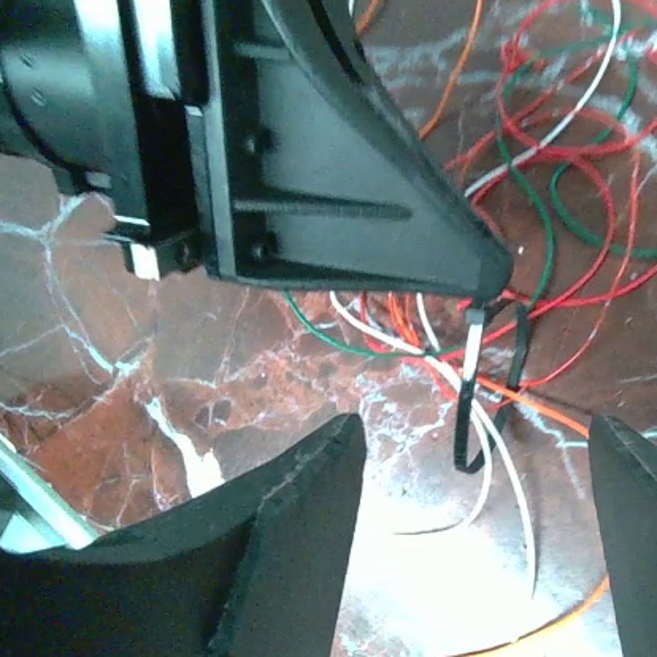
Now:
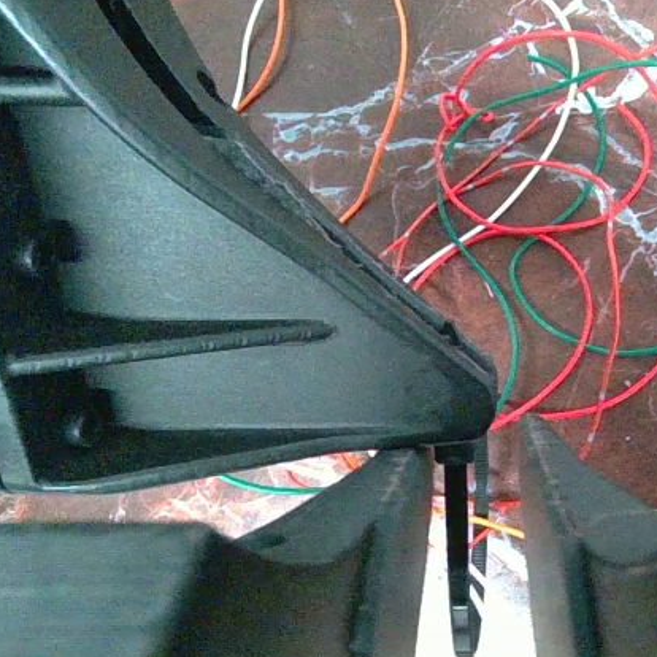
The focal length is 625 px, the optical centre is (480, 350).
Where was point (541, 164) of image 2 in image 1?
[584, 100]
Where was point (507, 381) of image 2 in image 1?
[542, 274]
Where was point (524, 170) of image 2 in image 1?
[569, 105]
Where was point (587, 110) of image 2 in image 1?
[623, 57]
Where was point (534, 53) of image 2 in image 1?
[584, 7]
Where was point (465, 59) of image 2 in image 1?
[528, 10]
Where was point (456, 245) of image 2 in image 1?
[508, 162]
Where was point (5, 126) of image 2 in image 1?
moved
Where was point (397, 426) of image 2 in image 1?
moved
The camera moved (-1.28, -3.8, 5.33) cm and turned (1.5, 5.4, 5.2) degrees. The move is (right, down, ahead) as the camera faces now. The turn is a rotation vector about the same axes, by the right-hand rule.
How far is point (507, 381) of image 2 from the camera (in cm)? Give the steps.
Same point in image 1: (542, 274)
Lens distortion: small
Corrected for the turn = (542, 274) rotated by (-1.5, -5.4, -5.2) degrees = (477, 288)
Parallax in y = 288 - 381 = -93 px
Pixels from centre = 288 - 350 = -62 px
Depth = (focal length * move down - pixels from centre * move ahead) / parallax = (625 * (-3.8) - (-62) * 5.33) / (-93) = (-2375 - (-330.46)) / (-93) = -2044.54 / (-93) = 22.0 cm
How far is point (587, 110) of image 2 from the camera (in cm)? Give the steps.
Same point in image 1: (623, 57)
Lens distortion: small
Corrected for the turn = (623, 57) rotated by (-1.5, -5.4, -5.2) degrees = (535, 72)
Parallax in x = 535 - 587 = -52 px
Pixels from centre = 535 - 480 = 55 px
Depth = (focal length * move right - pixels from centre * move ahead) / parallax = (625 * (-1.28) - 55 * 5.33) / (-52) = (-800 - 293.15) / (-52) = -1093.15 / (-52) = 21.0 cm
